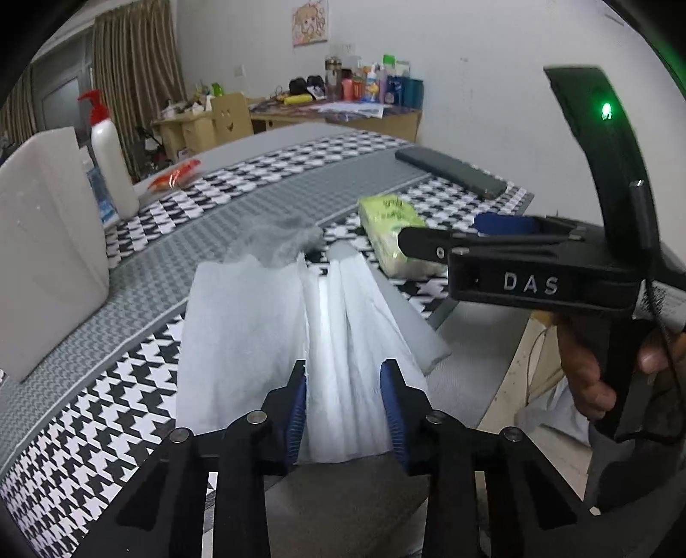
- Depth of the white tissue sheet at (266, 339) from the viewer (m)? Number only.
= 0.129
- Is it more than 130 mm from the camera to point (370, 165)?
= yes
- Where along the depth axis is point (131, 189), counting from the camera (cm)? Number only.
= 24.2
